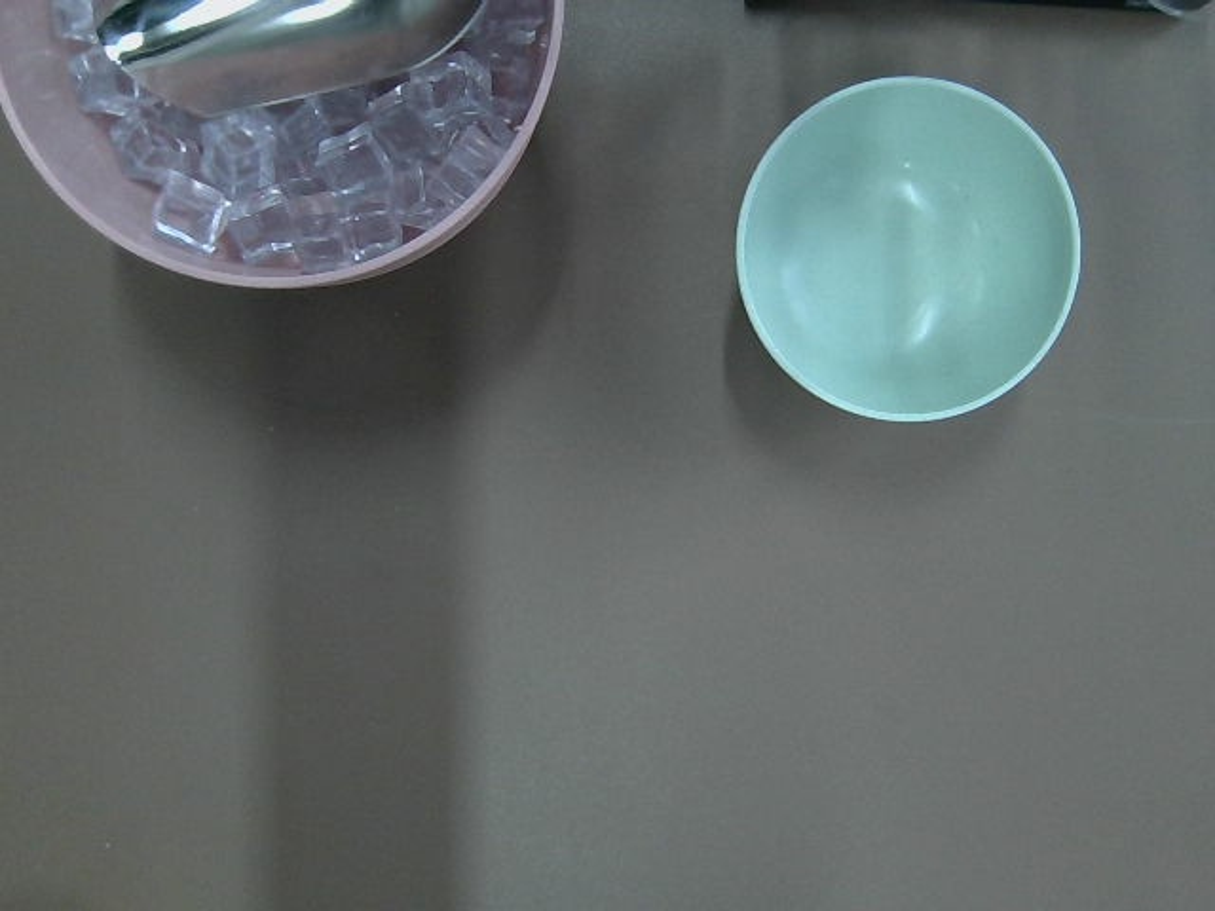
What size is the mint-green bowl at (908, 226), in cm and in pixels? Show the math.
Physical span ≈ 13.5 cm
Edges: (908, 78), (908, 420)
Apparent span = 420 - 78 = 342 px
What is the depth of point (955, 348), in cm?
38.3
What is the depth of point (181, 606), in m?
0.395
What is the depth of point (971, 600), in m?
0.402
